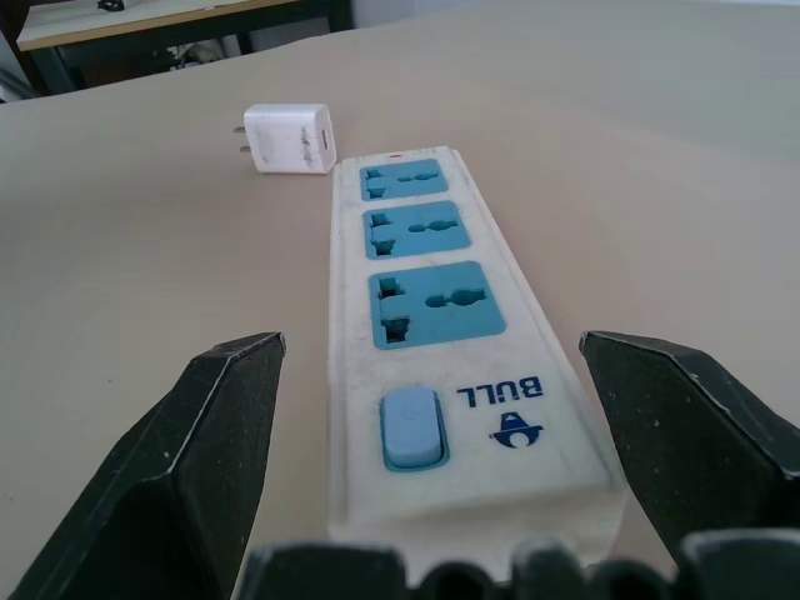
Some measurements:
Which object has the smaller footprint in reality, the light-blue switch or the white charger?
the light-blue switch
Direction check: does moving the white power strip to the white charger mean going left or right in the image?
left
For a robot that picked up the light-blue switch, which way would it carry it to reach the white charger, left or right in the frame?
left
